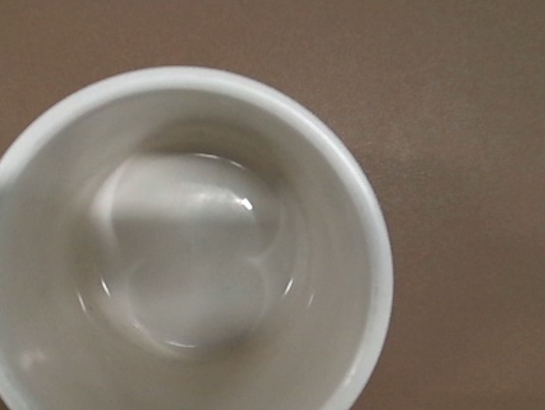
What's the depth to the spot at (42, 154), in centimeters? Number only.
11.3
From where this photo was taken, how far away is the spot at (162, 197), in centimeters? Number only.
18.6
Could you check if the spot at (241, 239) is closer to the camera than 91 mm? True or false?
False
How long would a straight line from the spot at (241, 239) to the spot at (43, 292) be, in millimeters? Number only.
72
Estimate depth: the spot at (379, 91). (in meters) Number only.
0.208
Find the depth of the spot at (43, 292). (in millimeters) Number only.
143
